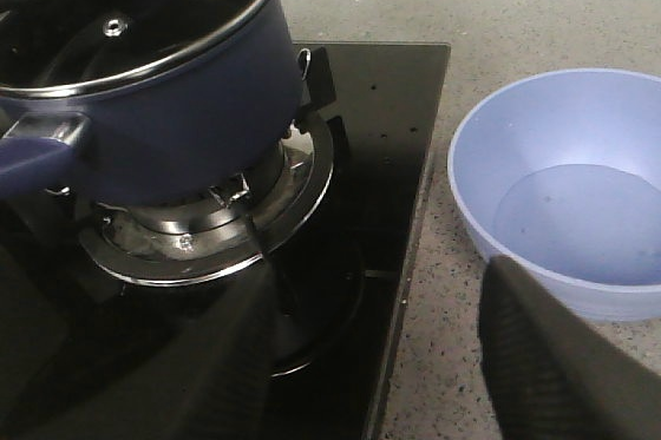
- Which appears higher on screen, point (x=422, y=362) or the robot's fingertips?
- the robot's fingertips
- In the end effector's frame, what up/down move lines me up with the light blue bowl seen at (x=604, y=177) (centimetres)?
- down 7.1 centimetres
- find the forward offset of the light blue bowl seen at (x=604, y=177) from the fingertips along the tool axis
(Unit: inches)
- around 8.7 inches
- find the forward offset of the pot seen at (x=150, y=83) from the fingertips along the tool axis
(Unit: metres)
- around 0.155 metres
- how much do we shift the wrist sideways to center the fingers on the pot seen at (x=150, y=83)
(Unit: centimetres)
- left 10.2 centimetres
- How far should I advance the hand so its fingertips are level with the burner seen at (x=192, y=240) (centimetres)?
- around 21.9 centimetres
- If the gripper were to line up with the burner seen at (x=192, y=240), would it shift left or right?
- left
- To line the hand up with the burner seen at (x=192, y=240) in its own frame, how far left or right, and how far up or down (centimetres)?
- left 11.5 centimetres and down 11.1 centimetres
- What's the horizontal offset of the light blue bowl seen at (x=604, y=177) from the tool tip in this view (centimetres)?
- right 13.7 centimetres
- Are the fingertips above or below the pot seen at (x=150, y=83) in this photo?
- below
